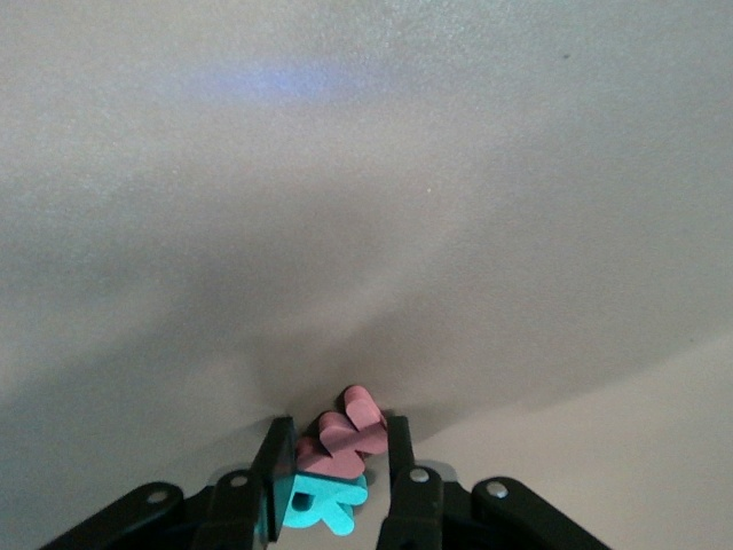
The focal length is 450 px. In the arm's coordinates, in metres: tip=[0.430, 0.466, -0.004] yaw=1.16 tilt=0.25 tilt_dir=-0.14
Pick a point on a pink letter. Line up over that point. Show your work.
Pink letter: at (352, 441)
Spot straight below the gripper: (340, 438)
Offset right in the image ≈ 0.004 m
Offset up in the image ≈ 0.009 m
Image right, in the arm's axes = (cos(yaw), sin(yaw)) = (cos(1.16), sin(1.16)) = (0.399, 0.917)
Image up, in the arm's axes = (-sin(yaw), cos(yaw)) = (-0.917, 0.399)
Move = offset right · image right + offset up · image up = 0.004 · (0.399, 0.917) + 0.009 · (-0.917, 0.399) = (-0.007, 0.007) m
Target = tip + move = (0.430, 0.466) + (-0.007, 0.007) = (0.423, 0.473) m
Distance to move = √((-0.007)² + 0.007²) = 0.010 m
Lined up already (within 0.02 m)? 0.010 < 0.02, so yes
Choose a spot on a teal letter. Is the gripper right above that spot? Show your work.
Teal letter: at (325, 503)
Spot straight below the gripper: (340, 438)
Offset right in the image ≈ -0.006 m
Offset up in the image ≈ -0.018 m
Image right, in the arm's axes = (cos(yaw), sin(yaw)) = (cos(1.16), sin(1.16)) = (0.399, 0.917)
Image up, in the arm's axes = (-sin(yaw), cos(yaw)) = (-0.917, 0.399)
Move = offset right · image right + offset up · image up = -0.006 · (0.399, 0.917) + (-0.018) · (-0.917, 0.399) = (0.014, -0.013) m
Target = tip + move = (0.430, 0.466) + (0.014, -0.013) = (0.444, 0.453) m
Distance to move = √(0.014² + (-0.013)²) = 0.019 m
Lined up (within 0.02 m)? 0.019 < 0.02, so yes
